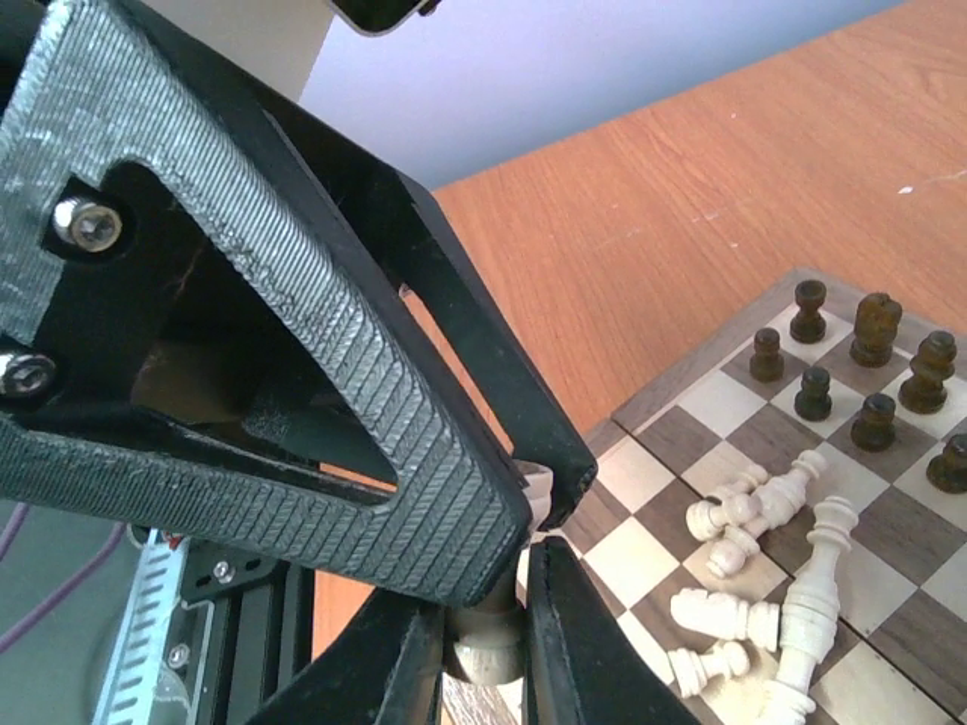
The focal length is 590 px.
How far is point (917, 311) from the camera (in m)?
0.32
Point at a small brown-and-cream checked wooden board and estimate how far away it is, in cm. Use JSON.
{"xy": [703, 422], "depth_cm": 29.0}
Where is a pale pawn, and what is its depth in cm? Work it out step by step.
Pixel: (727, 660)
Edge pixels: (675, 675), (745, 652)
Size in the image = sqrt((745 - 675)**2 + (675 - 652)**2) = 74 px
Physical size ~ 2.7 cm
Depth = focal length * physical size / size in the image = 590 * 2.7 / 74 = 21.5 cm
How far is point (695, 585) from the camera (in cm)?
24.4
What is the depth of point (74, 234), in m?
0.07
